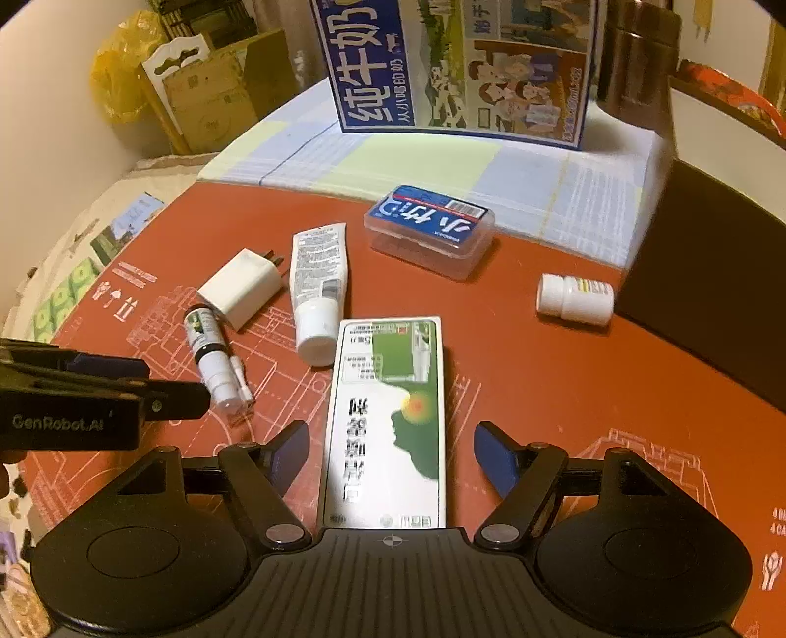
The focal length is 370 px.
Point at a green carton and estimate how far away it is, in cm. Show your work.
Position in the image: (388, 422)
Endpoints: (326, 423), (444, 423)
Size in pixels = 444 - 326 = 118 px
Actual size ≈ 5.4 cm
Depth = focal length × actual size / size in pixels = 370 × 5.4 / 118 = 16.9 cm
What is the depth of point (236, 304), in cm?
23.1
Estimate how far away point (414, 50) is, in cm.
28.0
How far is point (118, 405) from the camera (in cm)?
10.4
